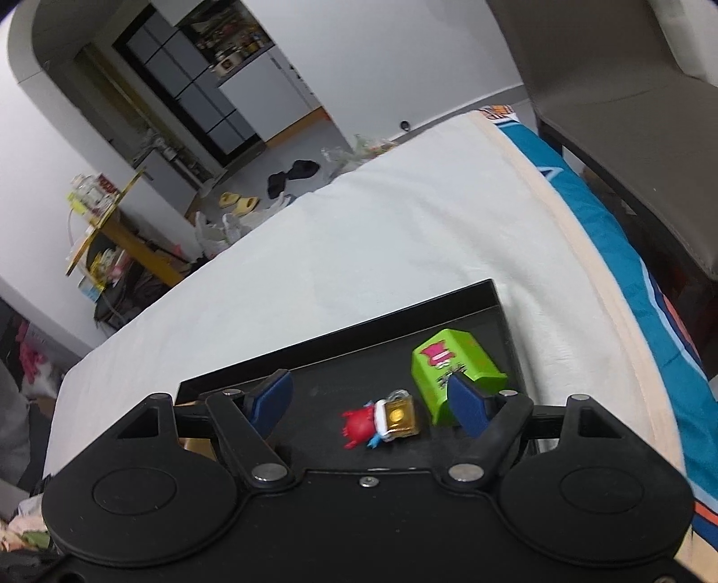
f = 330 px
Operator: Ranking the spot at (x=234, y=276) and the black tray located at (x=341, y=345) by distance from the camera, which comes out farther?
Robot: spot at (x=234, y=276)
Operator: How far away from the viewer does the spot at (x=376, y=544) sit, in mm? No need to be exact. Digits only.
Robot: 41
